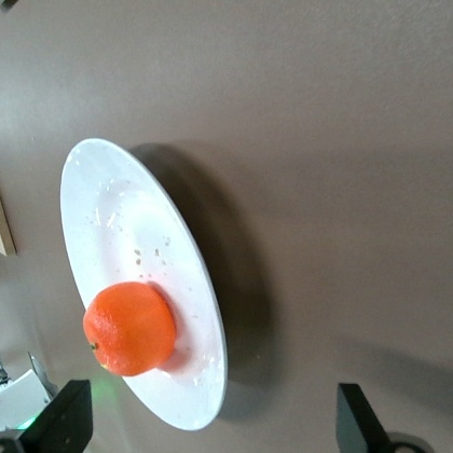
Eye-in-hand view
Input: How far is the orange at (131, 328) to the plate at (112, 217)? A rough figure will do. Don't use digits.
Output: Ten centimetres
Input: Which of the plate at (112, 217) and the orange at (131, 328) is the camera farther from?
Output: The plate
